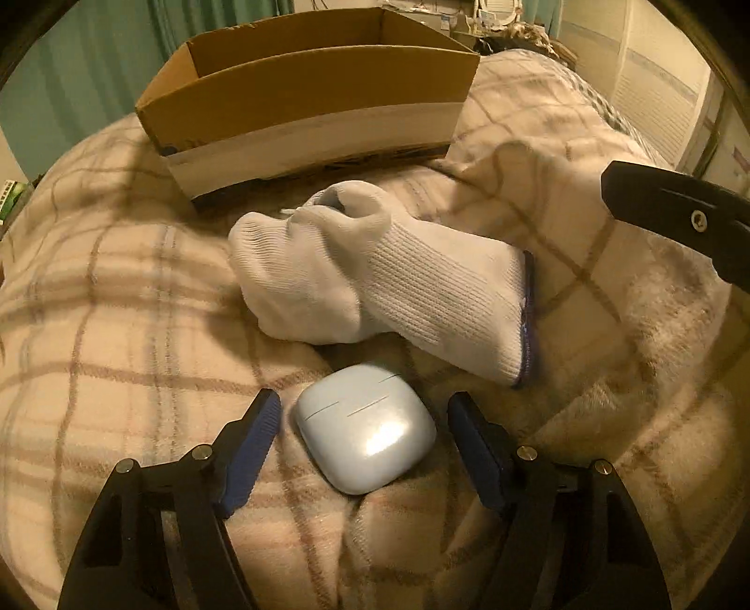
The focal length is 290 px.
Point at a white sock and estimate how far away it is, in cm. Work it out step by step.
Location: (385, 286)
Opposite edges: (371, 336), (399, 201)
Size in the image = √((399 − 371)² + (336 − 201)²) = 138 px
Physical size ≈ 5.3 cm
Distance = focal length × physical size ÷ size in the image = 290 × 5.3 ÷ 138 = 11.1 cm
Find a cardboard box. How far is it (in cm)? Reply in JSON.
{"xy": [305, 98], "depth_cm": 12.7}
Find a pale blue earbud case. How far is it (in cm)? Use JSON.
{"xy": [366, 430], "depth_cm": 9.5}
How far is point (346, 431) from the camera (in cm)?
9.4
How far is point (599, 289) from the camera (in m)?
0.086
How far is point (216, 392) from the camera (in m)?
0.099
